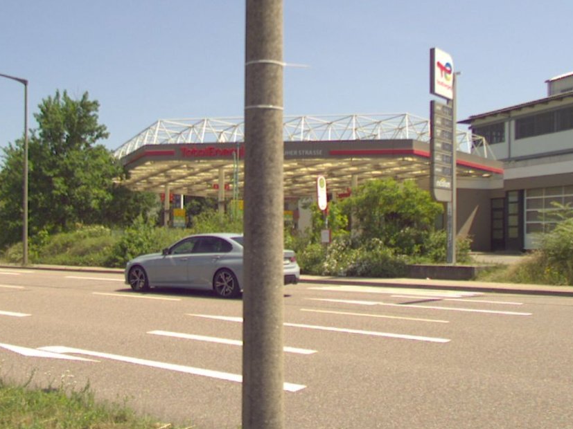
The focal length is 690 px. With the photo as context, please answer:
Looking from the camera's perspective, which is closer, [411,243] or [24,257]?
[411,243]

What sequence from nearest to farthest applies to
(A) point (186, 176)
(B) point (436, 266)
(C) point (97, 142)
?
(B) point (436, 266), (C) point (97, 142), (A) point (186, 176)

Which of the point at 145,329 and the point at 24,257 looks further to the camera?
the point at 24,257

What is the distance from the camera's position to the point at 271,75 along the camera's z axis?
3385 mm

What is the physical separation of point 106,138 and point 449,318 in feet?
102

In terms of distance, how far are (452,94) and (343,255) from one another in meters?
6.20

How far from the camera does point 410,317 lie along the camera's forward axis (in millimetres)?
11867

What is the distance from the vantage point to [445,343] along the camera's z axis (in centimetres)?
923

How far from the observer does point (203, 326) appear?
423 inches

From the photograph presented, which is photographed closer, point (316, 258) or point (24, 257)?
point (316, 258)

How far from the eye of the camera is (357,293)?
58.2 feet

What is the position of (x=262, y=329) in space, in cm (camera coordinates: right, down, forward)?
(-38, 169, 1044)

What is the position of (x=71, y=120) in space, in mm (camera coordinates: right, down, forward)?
(-12020, -5092, 37522)

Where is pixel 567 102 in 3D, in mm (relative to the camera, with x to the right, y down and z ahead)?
(24931, -9825, 65876)

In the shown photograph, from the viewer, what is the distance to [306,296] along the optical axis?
53.2 ft

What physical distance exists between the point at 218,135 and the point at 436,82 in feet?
69.2

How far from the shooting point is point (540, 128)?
225 feet

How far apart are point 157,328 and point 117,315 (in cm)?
206

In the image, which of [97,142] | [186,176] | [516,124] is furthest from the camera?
[516,124]

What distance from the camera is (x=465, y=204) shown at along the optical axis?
139ft

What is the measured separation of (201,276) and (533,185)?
2388cm

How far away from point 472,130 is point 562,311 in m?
66.5

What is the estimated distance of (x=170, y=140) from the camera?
3732cm
